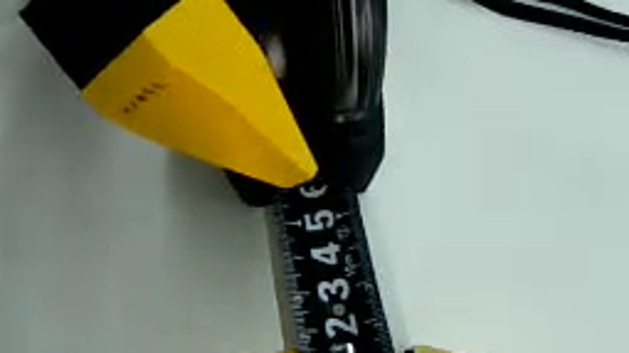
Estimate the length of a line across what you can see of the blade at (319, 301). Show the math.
True size ≈ 2.1 cm
Endpoints: (289, 309), (376, 288)
Size in the image = √((376 − 289)² + (309 − 288)²) = 89 px
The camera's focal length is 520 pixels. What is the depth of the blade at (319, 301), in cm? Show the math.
Distance = focal length × true size / size in the image = 520 × 2.1 / 89 = 12.3 cm
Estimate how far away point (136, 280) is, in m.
0.14
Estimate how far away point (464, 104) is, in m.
0.17
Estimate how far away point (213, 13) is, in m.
0.09
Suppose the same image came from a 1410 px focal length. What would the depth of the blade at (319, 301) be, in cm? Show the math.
Distance = focal length × true size / size in the image = 1410 × 2.1 / 89 = 33.3 cm
